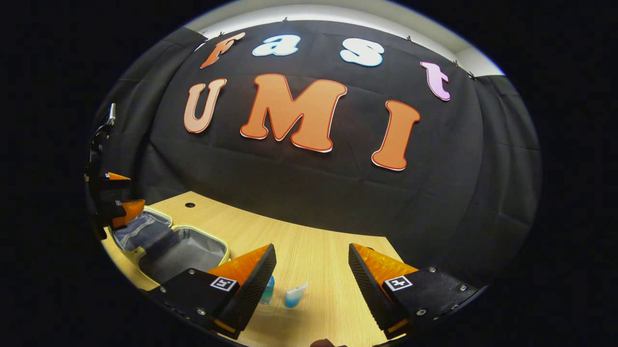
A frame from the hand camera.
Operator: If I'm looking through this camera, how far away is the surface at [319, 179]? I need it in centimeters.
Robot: 56.7 centimeters.
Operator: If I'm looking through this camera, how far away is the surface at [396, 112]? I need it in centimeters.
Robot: 47.2 centimeters.
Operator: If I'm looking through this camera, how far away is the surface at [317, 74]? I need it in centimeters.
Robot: 46.7 centimeters.
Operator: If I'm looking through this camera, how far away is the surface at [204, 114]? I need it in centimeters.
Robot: 51.9 centimeters.
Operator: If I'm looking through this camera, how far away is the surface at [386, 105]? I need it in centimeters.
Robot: 47.1 centimeters.
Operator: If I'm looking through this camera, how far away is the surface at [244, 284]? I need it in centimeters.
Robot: 6.9 centimeters.
